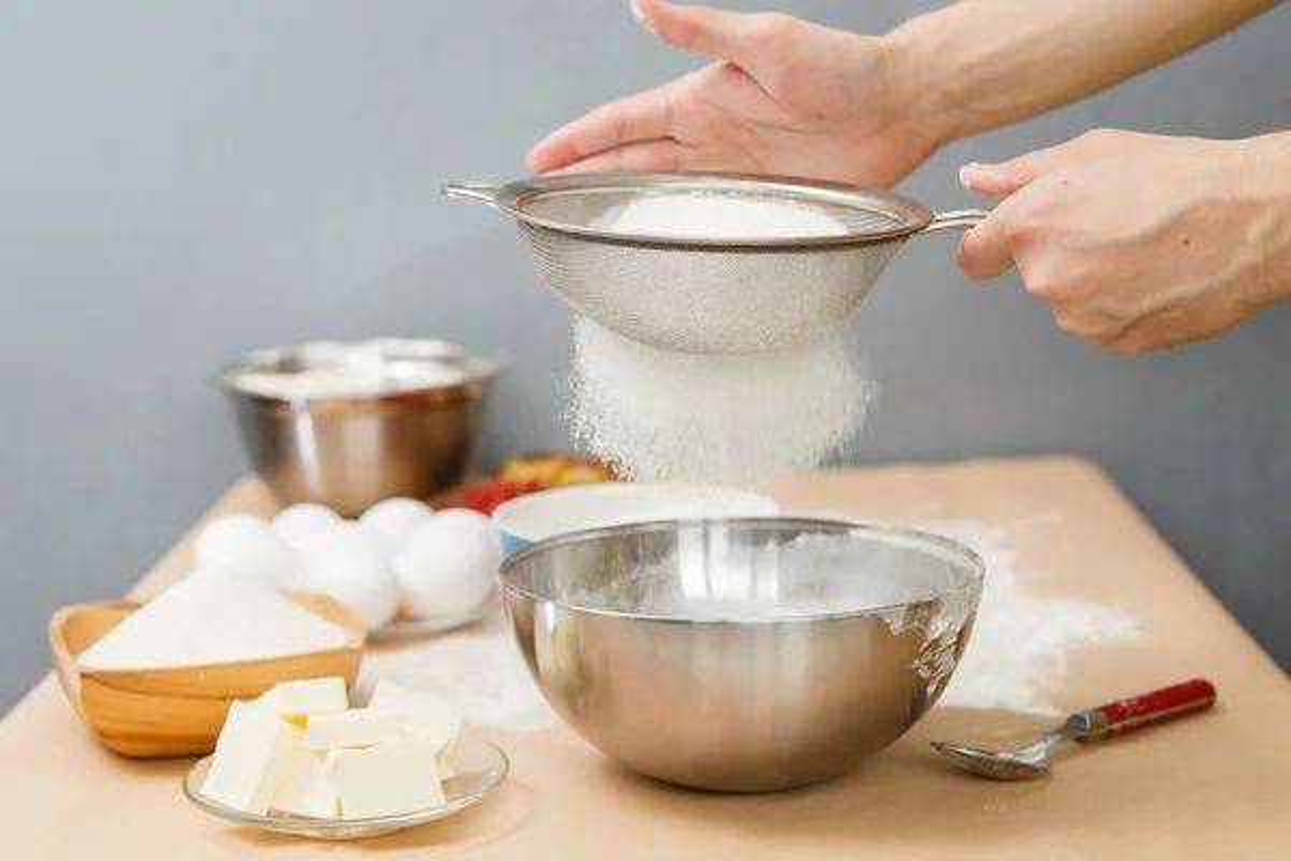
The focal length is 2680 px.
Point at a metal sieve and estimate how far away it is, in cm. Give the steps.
Pixel: (706, 265)
Edges: (444, 192), (977, 222)
Size in pixels = √((977 - 444)² + (222 - 192)²) = 534 px
Physical size ≈ 25.4 cm
Depth = focal length × physical size / size in pixels = 2680 × 25.4 / 534 = 127.5 cm
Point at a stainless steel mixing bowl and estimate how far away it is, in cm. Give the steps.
Pixel: (743, 642)
Edges: (519, 642), (967, 638)
Size in pixels = √((967 - 519)² + (642 - 638)²) = 448 px
Physical size ≈ 19.7 cm
Depth = focal length × physical size / size in pixels = 2680 × 19.7 / 448 = 117.8 cm
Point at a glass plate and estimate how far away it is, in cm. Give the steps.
Pixel: (459, 795)
Edges: (201, 808), (506, 773)
Size in pixels = √((506 - 201)² + (808 - 773)²) = 307 px
Physical size ≈ 13.7 cm
Depth = focal length × physical size / size in pixels = 2680 × 13.7 / 307 = 119.6 cm
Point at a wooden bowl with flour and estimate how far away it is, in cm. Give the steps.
Pixel: (181, 689)
Edges: (63, 692), (358, 661)
Size in pixels = √((358 - 63)² + (692 - 661)²) = 297 px
Physical size ≈ 13.6 cm
Depth = focal length × physical size / size in pixels = 2680 × 13.6 / 297 = 122.7 cm
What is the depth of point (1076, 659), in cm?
140.2
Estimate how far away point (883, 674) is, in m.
1.168
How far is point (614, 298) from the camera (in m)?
1.284
